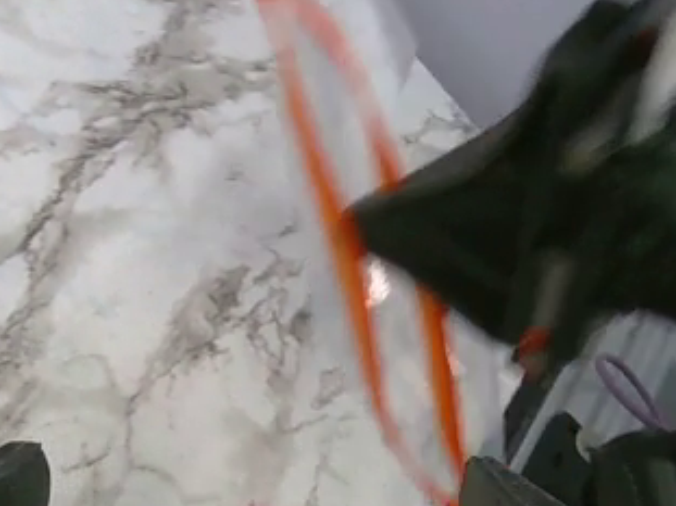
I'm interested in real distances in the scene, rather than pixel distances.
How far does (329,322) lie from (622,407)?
293 millimetres

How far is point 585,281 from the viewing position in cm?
24.4

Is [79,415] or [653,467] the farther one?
[653,467]

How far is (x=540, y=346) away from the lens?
0.875 ft

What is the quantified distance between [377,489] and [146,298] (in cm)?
18.9

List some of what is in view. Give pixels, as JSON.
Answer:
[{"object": "zipper", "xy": [329, 211]}]

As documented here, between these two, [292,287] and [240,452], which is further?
[292,287]

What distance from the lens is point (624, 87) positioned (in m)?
0.22

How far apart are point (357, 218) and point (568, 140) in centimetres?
9.9

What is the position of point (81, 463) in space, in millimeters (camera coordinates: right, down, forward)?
(-136, 111, 432)

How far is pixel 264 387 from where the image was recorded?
519 mm

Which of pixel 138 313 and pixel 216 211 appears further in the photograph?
pixel 216 211

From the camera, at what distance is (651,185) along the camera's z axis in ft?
0.74

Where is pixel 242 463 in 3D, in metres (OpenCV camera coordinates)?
(-0.056, 0.123, 0.487)

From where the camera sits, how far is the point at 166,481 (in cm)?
45.5

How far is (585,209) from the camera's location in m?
0.24

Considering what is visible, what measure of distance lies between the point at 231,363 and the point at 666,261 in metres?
0.33

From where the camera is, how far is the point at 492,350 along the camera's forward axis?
25.68 inches
